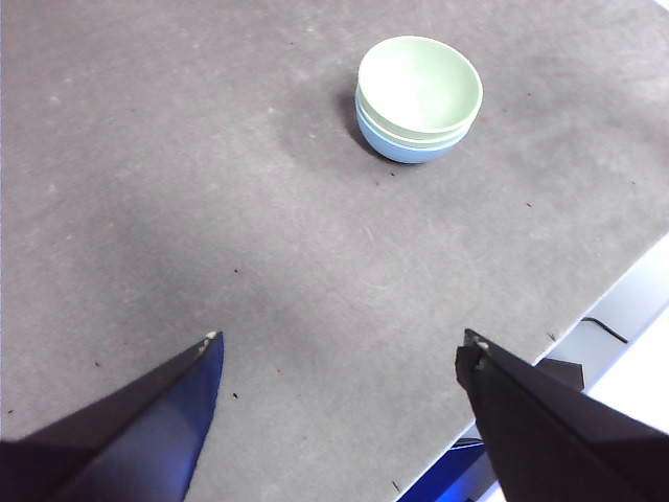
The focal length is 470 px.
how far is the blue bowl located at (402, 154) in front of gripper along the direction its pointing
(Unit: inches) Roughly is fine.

I'd say 17 inches.

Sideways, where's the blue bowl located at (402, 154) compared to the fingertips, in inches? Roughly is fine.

3 inches to the right, approximately.

